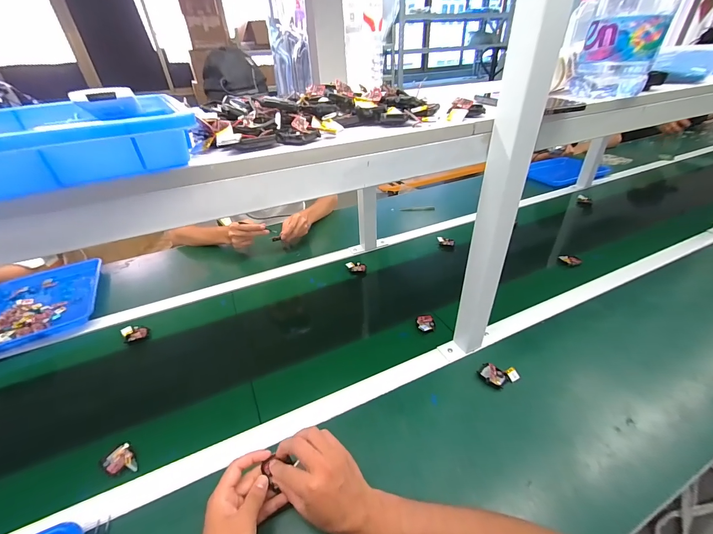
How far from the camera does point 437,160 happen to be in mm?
397

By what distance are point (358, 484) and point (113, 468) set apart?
1.188ft

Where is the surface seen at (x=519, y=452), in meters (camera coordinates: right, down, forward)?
(0.237, 0.270, 0.452)

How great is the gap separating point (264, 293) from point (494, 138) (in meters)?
0.616

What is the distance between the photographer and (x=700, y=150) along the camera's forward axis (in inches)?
54.55

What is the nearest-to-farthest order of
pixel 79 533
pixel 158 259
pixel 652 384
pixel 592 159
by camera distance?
pixel 79 533, pixel 652 384, pixel 158 259, pixel 592 159

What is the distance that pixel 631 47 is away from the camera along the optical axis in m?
0.437

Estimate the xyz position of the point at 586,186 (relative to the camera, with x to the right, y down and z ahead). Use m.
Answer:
(0.831, -0.292, 1.122)

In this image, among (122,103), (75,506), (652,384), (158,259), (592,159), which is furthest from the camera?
(592,159)

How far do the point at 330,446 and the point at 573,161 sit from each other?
1.507 metres

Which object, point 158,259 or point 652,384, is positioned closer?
point 652,384

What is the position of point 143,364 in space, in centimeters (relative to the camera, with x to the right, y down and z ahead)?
(-46.2, 21.2, 67.3)

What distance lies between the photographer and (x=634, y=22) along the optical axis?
1.395 feet

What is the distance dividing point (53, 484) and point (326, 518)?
425 mm

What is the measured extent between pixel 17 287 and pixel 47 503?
65.2cm

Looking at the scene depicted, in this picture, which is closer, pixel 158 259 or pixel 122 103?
pixel 122 103

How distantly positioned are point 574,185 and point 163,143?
1.337m

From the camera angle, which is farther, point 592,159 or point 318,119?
point 592,159

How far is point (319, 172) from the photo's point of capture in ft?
1.111

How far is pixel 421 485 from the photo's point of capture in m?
0.438

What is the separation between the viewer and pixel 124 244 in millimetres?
2029

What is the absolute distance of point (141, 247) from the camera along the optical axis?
2107 millimetres

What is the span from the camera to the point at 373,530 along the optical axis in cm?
34.6
